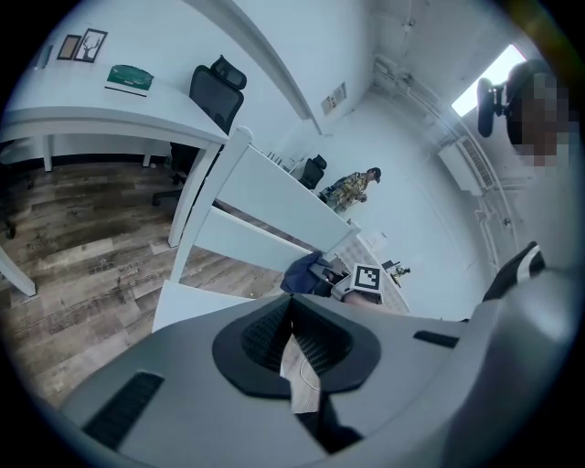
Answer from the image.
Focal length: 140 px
Q1. How far back from the lens is the point at x=281, y=116? Give it in m.
A1. 1.58 meters.

Q2. I'd like to know which is nearer the camera: the point at x=246, y=271 or the point at x=333, y=149.
A2. The point at x=246, y=271.

Q3. What's the distance from my viewpoint to the point at x=414, y=207? Give it in m.
A3. 2.06 meters.

